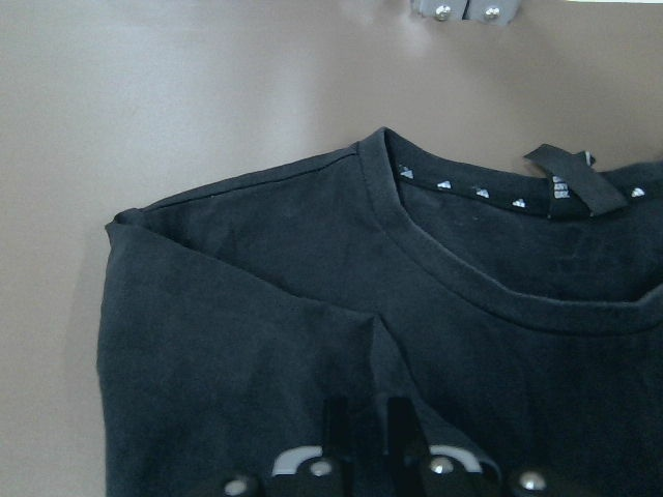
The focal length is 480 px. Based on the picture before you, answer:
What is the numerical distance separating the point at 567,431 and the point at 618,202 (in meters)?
0.127

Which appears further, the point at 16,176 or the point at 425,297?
the point at 16,176

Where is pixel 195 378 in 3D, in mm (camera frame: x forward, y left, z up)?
(211, 60, -56)

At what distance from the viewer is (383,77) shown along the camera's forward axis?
304mm

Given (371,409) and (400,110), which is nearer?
(371,409)

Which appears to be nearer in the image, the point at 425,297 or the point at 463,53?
the point at 425,297

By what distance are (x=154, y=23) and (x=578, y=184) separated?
10.97 inches

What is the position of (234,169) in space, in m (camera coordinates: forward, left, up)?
(0.268, 0.054, 0.045)

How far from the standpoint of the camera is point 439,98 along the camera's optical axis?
0.300 metres

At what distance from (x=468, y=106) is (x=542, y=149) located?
5.2 cm

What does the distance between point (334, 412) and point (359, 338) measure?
0.241 ft

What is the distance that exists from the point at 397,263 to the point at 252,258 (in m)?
0.073

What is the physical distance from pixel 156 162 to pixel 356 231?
4.66 inches

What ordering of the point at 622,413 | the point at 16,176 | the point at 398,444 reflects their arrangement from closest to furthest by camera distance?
the point at 398,444 < the point at 622,413 < the point at 16,176

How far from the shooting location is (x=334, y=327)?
223mm

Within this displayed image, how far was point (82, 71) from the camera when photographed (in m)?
0.294

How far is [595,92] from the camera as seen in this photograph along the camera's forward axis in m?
0.313

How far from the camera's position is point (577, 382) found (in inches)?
8.60

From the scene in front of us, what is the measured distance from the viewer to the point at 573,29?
33.5 cm

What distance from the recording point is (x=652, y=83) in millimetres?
321

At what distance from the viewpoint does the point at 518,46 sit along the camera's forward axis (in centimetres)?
32.4

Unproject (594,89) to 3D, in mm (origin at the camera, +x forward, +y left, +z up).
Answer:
(314, -171, 106)

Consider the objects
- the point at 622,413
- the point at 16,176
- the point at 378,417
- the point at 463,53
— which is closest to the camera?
the point at 378,417
